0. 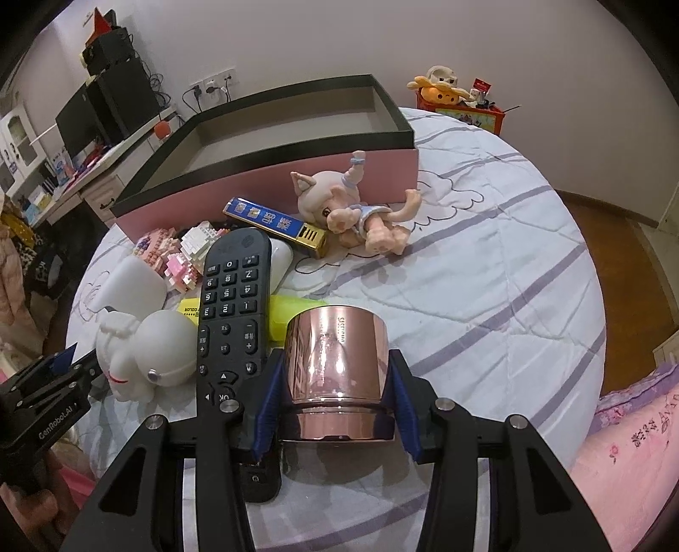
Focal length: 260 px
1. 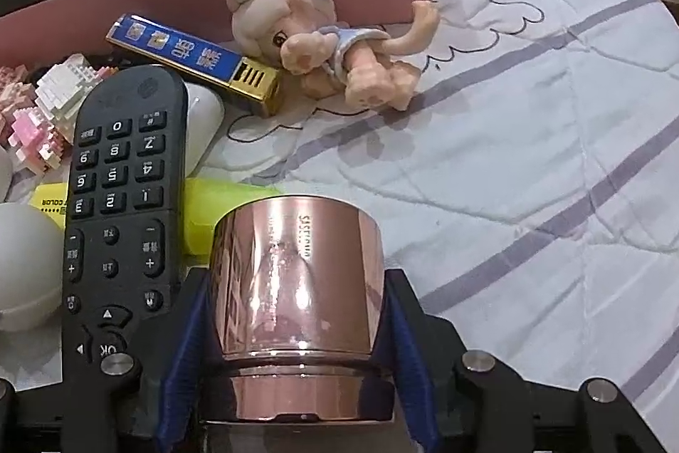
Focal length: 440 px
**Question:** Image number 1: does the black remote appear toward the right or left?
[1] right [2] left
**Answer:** 2

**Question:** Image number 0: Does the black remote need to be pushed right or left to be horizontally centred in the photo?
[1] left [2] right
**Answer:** 2

